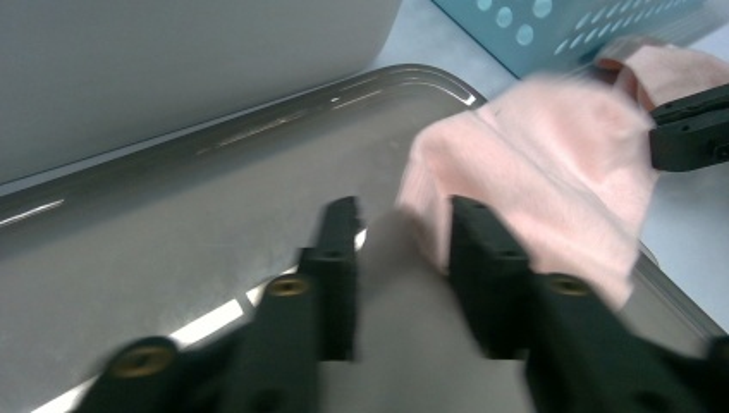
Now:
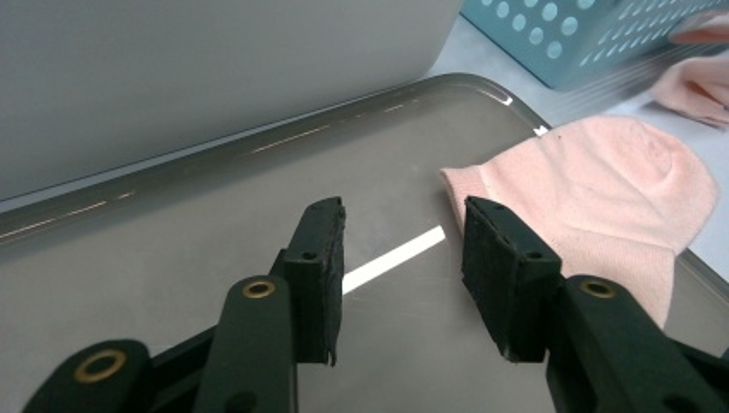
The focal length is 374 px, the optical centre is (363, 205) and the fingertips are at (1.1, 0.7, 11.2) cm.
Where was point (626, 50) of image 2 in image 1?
[606, 35]
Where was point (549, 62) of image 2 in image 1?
[518, 49]
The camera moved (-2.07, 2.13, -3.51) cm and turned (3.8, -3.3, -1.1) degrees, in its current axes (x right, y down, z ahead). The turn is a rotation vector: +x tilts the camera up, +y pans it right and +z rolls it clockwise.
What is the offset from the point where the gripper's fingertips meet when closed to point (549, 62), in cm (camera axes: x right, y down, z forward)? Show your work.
In image 1: (518, 49)
Lens distortion: small
Without the rotation = (518, 49) rotated by (-3.8, 3.3, 1.1) degrees = (542, 77)
Disparity in y = 77 − 62 = 15 px
Pixels from centre = 77 − 205 = -128 px
Depth = (focal length × move down − pixels from centre × move ahead) ÷ disparity = (374 × 2.13 − (-128) × (-3.51)) ÷ 15 = (796.62 − 449.28) ÷ 15 = 347.34 ÷ 15 = 23.2 cm
Right of the camera = (x − centre x) × depth ÷ focal length = (549 − 363) × 23.2 ÷ 374 = 11.5 cm
Down from the camera = (y − centre y) × depth ÷ focal length = (62 − 205) × 23.2 ÷ 374 = -8.9 cm
Offset = (right, down, depth) − fingertips = (11.5, -8.9, 23.2) − (1.1, 0.7, 11.2) = (10.4, -9.6, 12.0) cm
Between the fingers? no
